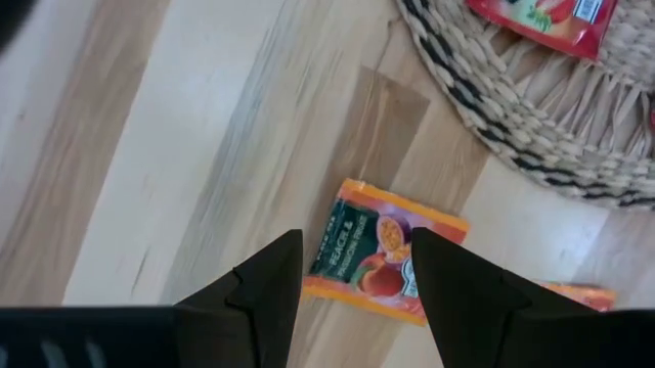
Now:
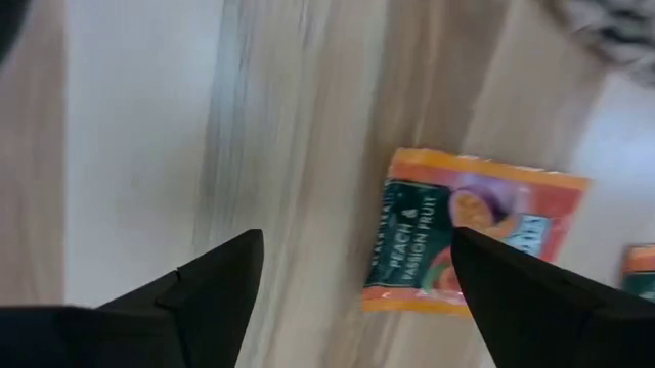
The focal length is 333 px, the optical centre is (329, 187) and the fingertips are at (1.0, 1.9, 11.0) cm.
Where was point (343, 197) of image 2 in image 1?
[304, 206]
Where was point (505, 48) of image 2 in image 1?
[424, 129]
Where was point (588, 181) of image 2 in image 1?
[469, 226]
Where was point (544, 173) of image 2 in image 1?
[443, 215]
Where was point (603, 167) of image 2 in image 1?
[478, 219]
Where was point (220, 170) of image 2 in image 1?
[224, 170]
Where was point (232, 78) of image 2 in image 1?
[246, 113]
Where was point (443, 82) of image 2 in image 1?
[383, 142]
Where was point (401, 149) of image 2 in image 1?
[349, 179]
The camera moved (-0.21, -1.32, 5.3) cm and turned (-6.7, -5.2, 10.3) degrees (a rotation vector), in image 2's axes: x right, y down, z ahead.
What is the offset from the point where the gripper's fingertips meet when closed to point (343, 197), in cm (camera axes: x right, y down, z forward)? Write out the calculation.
In image 1: (304, 206)
Lens distortion: small
Without the rotation = (304, 206) rotated by (6.7, 5.2, -10.3) degrees = (334, 169)
Shift in y = 169 - 197 = -28 px
Pixels from centre = 169 - 187 = -18 px
Depth = (focal length × move down - pixels from centre × move ahead) / shift = (333 × (-1.32) - (-18) × 5.3) / (-28) = (-439.56 - (-95.4)) / (-28) = -344.16 / (-28) = 12.3 cm
Right of the camera = (x - centre x) × depth / focal length = (343 - 329) × 12.3 / 333 = 0.5 cm
Down from the camera = (y - centre y) × depth / focal length = (197 - 187) × 12.3 / 333 = 0.4 cm
Offset = (right, down, depth) - fingertips = (0.5, 0.4, 12.3) - (1.0, 1.9, 11.0) = (-0.5, -1.5, 1.3) cm
Is that point where the fingertips would close? no
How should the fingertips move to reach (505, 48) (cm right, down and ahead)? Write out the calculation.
In image 1: (424, 129)
Lens distortion: small
Without the rotation = (424, 129) rotated by (6.7, 5.2, -10.3) degrees = (445, 66)
Shift in x = 445 - 505 = -60 px
Pixels from centre = 445 - 329 = 116 px
Depth = (focal length × move right - pixels from centre × move ahead) / shift = (333 × (-0.21) - 116 × 5.3) / (-60) = (-69.93 - 614.8) / (-60) = -684.73 / (-60) = 11.4 cm
Right of the camera = (x - centre x) × depth / focal length = (505 - 329) × 11.4 / 333 = 6.0 cm
Down from the camera = (y - centre y) × depth / focal length = (48 - 187) × 11.4 / 333 = -4.8 cm
Offset = (right, down, depth) - fingertips = (6.0, -4.8, 11.4) - (1.0, 1.9, 11.0) = (5.0, -6.7, 0.4) cm
Is that point where the fingertips would close? no
